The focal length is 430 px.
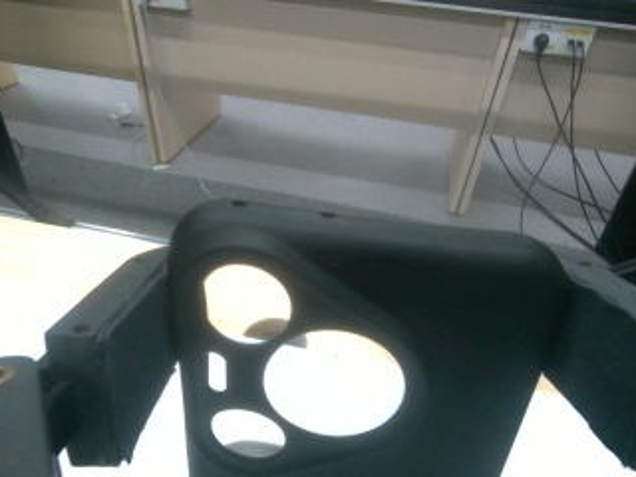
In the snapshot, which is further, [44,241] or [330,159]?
[330,159]

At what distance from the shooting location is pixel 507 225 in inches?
62.75

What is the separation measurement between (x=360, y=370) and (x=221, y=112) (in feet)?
6.875

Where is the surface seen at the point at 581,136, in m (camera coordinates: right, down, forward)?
(0.808, -0.314, 1.325)

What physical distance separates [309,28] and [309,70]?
13.0 centimetres

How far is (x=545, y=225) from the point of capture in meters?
1.609

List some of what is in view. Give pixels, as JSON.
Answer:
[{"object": "black phone case", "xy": [360, 336]}]

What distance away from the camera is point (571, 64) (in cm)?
121.4

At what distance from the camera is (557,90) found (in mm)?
1262

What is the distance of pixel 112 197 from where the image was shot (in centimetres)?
156.7

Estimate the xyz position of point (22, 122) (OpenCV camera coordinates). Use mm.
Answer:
(-1384, -545, 2001)

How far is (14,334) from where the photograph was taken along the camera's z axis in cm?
29.1

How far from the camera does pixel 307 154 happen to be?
1.921 m

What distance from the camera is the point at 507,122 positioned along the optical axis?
1373 mm

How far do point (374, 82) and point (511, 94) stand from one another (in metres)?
0.424

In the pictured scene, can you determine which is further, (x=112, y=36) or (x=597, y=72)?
(x=112, y=36)

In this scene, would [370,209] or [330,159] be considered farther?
[330,159]

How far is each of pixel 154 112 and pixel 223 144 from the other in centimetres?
38.7
